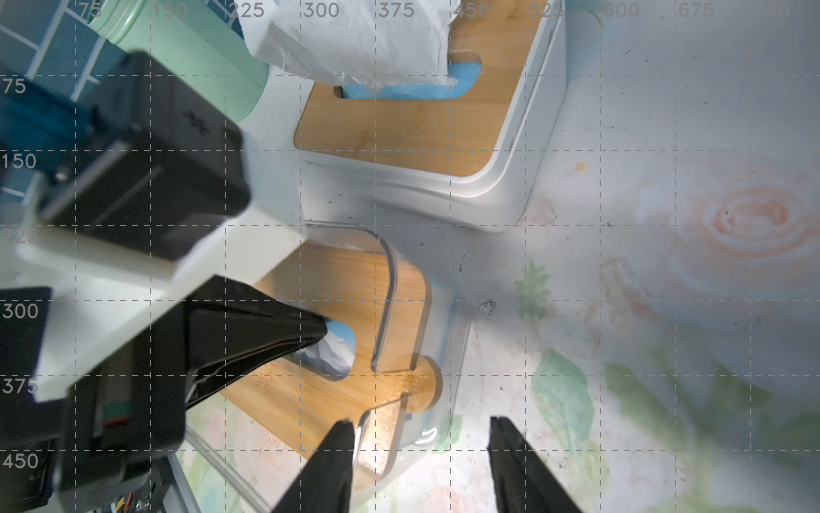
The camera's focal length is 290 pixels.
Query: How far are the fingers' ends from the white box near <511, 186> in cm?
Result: 13.1
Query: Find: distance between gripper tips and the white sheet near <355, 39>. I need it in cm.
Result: 17.9
